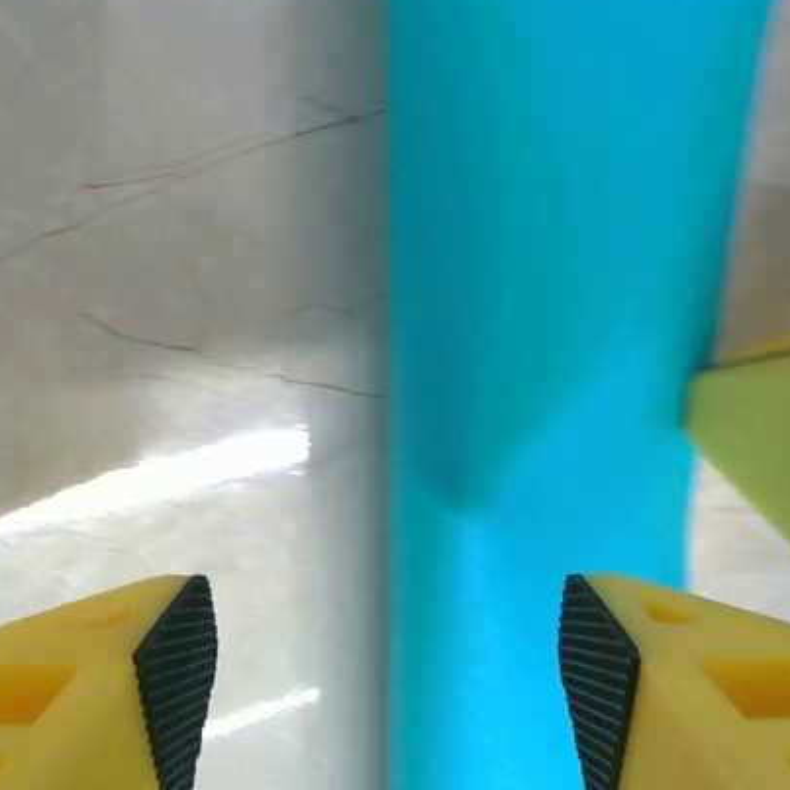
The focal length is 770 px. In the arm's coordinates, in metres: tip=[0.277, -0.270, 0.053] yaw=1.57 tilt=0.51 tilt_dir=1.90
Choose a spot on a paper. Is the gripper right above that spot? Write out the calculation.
Paper: at (547, 242)
Where the gripper would land: (278, 485)
Gap right in the picture ≈ 0.048 m
Gap up in the picture ≈ 0.035 m
Picture right, in the arm's axes = (cos(yaw), sin(yaw)) = (cos(1.57), sin(1.57)) = (0.001, 1.000)
Picture up, in the arm's axes = (-sin(yaw), cos(yaw)) = (-1.000, 0.001)
Move = gap right × picture right + gap up × picture up = 0.048 × (0.001, 1.000) + 0.035 × (-1.000, 0.001) = (-0.035, 0.048) m
Goal = tip + move = (0.277, -0.270) + (-0.035, 0.048) = (0.242, -0.222) m
Length of the move = √((-0.035)² + 0.048²) = 0.059 m
Lined up (within 0.02 m)? 0.059 ≥ 0.02, so no
